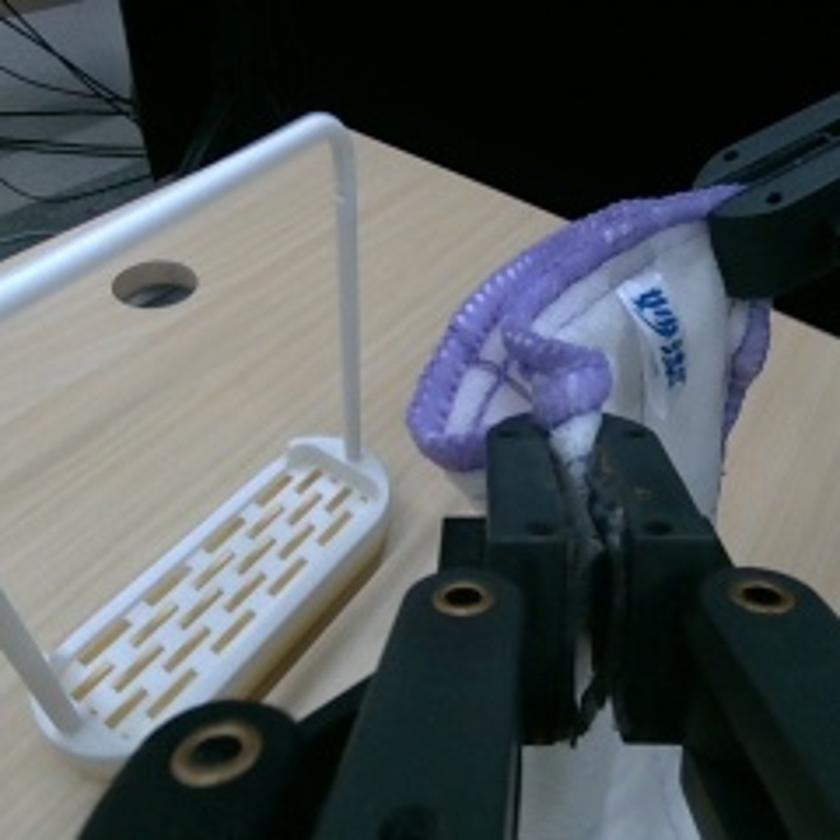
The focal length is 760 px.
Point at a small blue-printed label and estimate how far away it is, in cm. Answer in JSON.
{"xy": [645, 295], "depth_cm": 12.8}
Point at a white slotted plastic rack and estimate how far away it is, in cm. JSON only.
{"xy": [190, 635], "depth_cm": 30.0}
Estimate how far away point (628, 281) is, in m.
0.131
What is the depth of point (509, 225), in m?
0.567
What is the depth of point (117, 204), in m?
1.564
